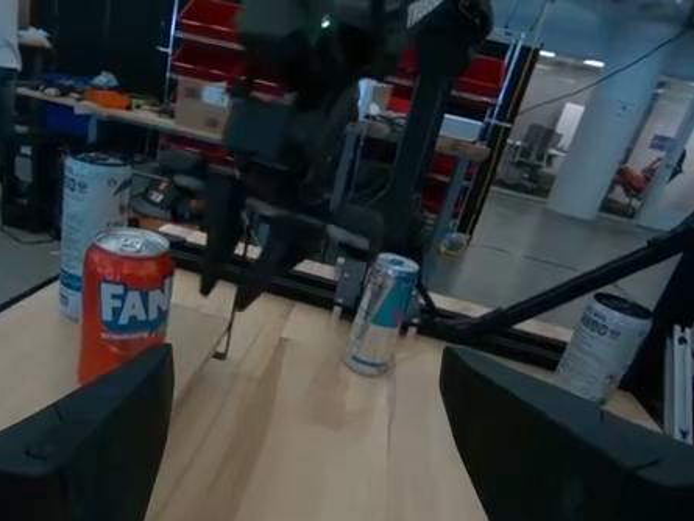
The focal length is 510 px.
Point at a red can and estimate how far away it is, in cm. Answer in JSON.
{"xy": [127, 287], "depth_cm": 35.5}
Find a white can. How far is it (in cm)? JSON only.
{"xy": [616, 320], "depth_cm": 49.1}
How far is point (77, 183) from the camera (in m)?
0.433
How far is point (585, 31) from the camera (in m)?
4.581
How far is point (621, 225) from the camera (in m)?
4.900
